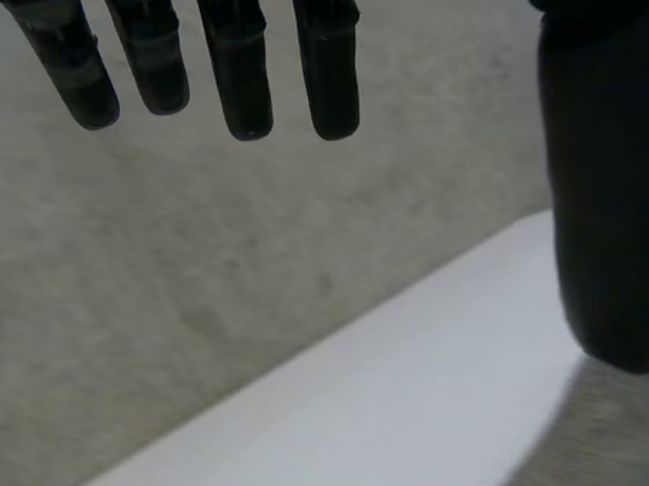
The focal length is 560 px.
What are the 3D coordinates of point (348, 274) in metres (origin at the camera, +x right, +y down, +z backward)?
(0.035, 0.046, -0.815)

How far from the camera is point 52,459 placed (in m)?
0.60

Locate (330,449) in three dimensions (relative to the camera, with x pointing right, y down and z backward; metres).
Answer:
(0.005, 0.178, -0.472)

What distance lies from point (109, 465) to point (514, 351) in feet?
1.53

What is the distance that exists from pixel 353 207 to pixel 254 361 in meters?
0.27

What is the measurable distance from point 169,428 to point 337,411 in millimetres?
246

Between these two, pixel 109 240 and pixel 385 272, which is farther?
pixel 385 272

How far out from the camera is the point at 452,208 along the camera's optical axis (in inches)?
36.53

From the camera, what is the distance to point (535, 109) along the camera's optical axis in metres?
1.05

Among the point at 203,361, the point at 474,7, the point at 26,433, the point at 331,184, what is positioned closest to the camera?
the point at 26,433

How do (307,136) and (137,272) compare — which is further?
(307,136)

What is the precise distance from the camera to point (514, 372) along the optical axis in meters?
0.49

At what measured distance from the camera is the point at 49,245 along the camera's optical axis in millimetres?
625

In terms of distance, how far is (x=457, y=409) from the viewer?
18.19 inches

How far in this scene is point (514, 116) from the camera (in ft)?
3.34

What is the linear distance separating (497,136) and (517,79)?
4.98 inches

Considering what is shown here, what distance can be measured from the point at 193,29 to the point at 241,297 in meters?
0.35

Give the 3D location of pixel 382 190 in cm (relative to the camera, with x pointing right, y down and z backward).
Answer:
(8.9, -8.0, -85.9)

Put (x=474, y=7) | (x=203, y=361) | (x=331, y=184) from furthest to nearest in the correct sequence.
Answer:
(x=474, y=7), (x=331, y=184), (x=203, y=361)

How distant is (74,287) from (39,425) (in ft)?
0.51

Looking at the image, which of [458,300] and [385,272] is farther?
[385,272]

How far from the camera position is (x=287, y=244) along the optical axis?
77.0 cm

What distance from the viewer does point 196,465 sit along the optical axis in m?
0.55
